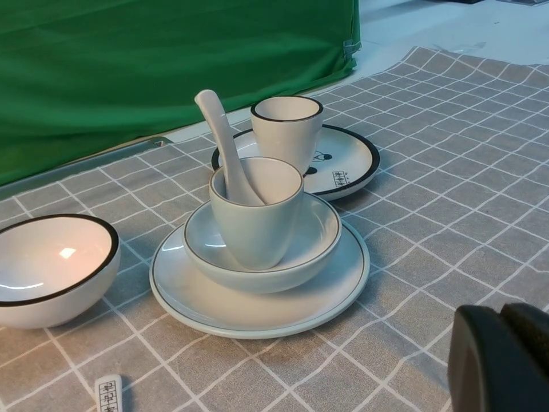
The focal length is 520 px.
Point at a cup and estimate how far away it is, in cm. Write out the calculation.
Pixel: (256, 226)
Edge pixels: (213, 213), (298, 213)
Span in pixels = 298 − 213 = 85 px
Real span ≈ 6.4 cm
Depth = focal length × real span ÷ span in pixels = 520 × 6.4 ÷ 85 = 39.2 cm
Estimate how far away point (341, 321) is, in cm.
38.7
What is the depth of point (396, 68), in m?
0.915
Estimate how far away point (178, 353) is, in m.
0.365
